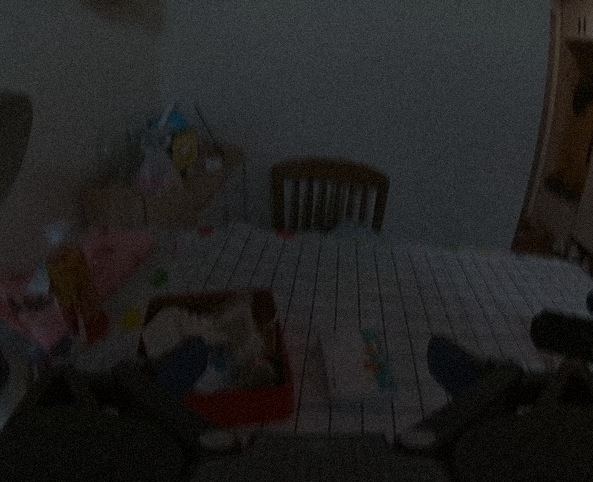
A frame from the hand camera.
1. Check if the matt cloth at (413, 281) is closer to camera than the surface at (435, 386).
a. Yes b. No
b
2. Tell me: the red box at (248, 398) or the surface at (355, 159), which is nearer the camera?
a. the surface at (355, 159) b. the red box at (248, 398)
b
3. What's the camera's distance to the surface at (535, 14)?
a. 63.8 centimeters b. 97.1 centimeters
b
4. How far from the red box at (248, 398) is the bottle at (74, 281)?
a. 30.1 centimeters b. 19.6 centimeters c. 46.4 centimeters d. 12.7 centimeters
a
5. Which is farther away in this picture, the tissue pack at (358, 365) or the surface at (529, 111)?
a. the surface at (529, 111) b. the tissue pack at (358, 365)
a
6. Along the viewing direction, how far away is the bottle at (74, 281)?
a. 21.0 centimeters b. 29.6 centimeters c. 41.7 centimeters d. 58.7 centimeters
c
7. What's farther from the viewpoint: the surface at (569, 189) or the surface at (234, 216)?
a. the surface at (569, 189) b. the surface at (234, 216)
a
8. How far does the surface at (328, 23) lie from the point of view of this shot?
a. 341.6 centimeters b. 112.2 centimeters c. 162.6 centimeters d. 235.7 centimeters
b
